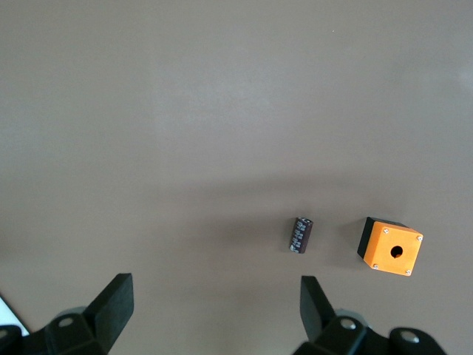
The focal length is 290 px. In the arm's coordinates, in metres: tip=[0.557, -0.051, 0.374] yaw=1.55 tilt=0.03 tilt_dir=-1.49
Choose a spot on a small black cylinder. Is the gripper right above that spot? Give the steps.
Small black cylinder: at (303, 225)
Where the gripper would land: (236, 186)
Error right in the picture ≈ 0.121 m
Error up in the picture ≈ -0.069 m
Picture right, in the arm's axes = (cos(yaw), sin(yaw)) = (cos(1.55), sin(1.55)) = (0.021, 1.000)
Picture up, in the arm's axes = (-sin(yaw), cos(yaw)) = (-1.000, 0.021)
Move = error right × picture right + error up × picture up = 0.121 × (0.021, 1.000) + (-0.069) × (-1.000, 0.021) = (0.072, 0.120) m
Goal = tip + move = (0.557, -0.051) + (0.072, 0.120) = (0.629, 0.069) m
Length of the move = √(0.072² + 0.120²) = 0.140 m
Lined up (within 0.02 m)? 0.140 ≥ 0.02, so no
